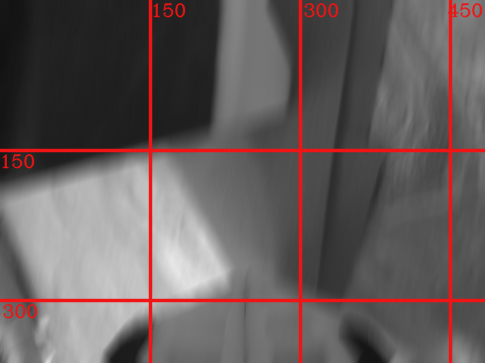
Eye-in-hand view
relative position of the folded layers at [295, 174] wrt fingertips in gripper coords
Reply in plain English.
To touch the folded layers at [295, 174], the robot must shift its gripper 16 mm to the right, 34 mm up and 17 mm forward.
